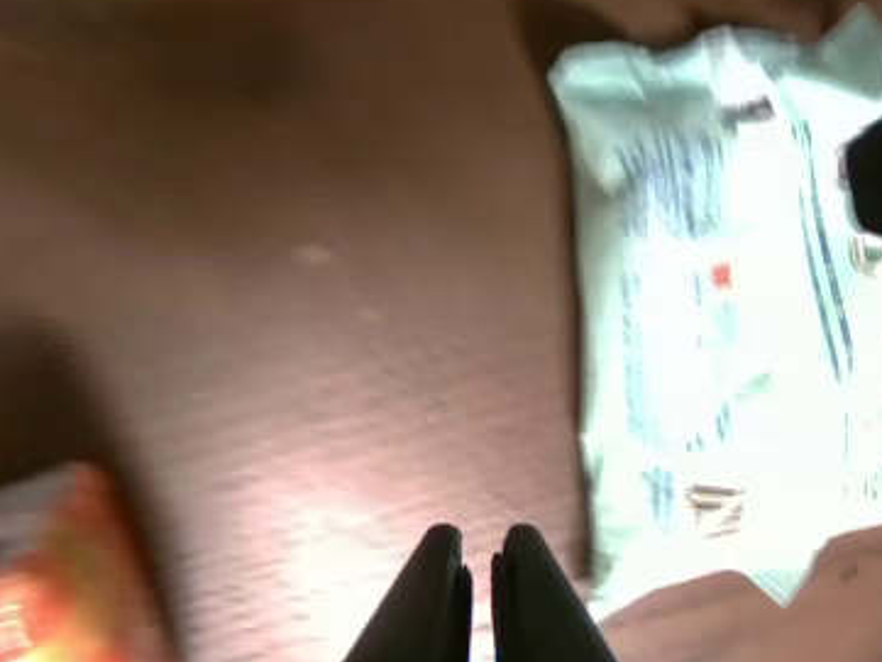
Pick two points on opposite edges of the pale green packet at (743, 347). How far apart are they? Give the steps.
True size ≈ 13.0 cm
Edges: (718, 29), (763, 587)
Size in the image = √((763 − 718)² + (587 − 29)²) = 560 px
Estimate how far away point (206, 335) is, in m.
0.17
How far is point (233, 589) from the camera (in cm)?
17.8
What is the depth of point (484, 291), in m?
0.18
